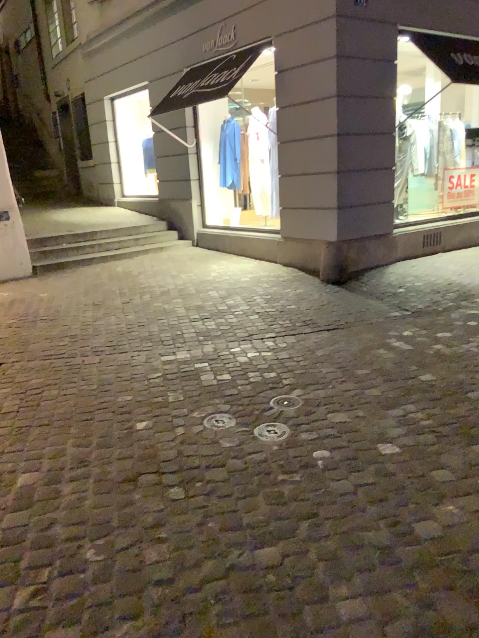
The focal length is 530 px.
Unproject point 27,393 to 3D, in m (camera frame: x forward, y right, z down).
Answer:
(3.39, -1.35, 0.52)

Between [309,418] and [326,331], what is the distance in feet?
5.43

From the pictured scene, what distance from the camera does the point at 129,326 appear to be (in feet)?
16.0

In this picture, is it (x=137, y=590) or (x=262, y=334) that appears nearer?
(x=137, y=590)

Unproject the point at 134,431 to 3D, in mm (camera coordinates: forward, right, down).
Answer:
(2787, -546, 627)

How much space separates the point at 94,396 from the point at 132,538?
1437 millimetres

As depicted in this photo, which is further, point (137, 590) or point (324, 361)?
point (324, 361)

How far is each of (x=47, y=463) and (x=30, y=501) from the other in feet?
0.96

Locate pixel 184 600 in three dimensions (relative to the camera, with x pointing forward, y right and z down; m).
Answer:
(1.67, -0.17, 0.91)

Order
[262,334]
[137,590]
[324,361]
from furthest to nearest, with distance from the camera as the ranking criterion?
[262,334]
[324,361]
[137,590]

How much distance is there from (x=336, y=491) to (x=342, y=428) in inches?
21.7

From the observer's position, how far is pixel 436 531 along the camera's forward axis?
1935 mm

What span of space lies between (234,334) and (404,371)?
5.08 feet

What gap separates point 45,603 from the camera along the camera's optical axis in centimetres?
169

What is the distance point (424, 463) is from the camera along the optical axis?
2377 millimetres

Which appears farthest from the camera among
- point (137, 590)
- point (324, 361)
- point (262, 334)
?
point (262, 334)

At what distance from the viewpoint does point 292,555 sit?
72.6 inches

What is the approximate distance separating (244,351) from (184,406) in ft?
3.43

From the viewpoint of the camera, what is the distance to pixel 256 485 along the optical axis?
2.26m

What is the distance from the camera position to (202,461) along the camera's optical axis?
97.1 inches

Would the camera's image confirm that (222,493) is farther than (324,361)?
No

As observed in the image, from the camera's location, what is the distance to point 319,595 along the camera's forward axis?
5.49 ft

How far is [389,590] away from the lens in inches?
66.2
